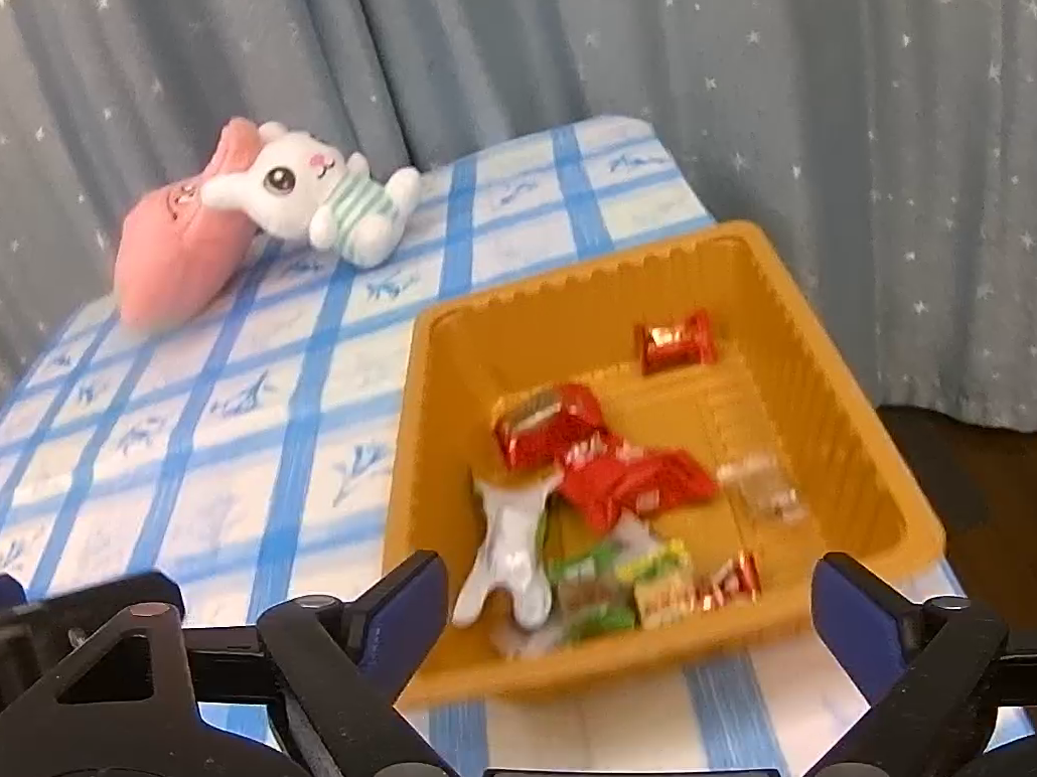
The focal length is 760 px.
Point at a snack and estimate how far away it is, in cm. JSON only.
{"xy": [662, 344], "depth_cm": 44.8}
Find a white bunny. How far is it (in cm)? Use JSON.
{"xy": [316, 194], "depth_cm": 61.1}
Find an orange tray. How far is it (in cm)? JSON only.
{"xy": [780, 390], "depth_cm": 39.2}
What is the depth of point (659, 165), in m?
0.692
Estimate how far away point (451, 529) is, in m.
0.346
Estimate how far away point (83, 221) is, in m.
0.800
